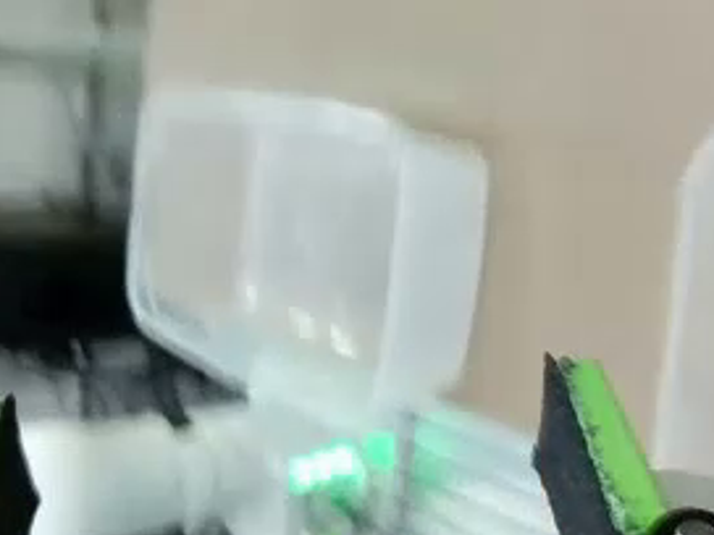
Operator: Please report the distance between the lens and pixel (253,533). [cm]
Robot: 92.7
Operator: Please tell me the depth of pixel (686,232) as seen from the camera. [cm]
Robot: 42.1
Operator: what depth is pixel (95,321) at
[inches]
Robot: 78.6
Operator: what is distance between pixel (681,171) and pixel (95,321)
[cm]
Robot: 164.8
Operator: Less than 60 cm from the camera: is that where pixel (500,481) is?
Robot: Nope.
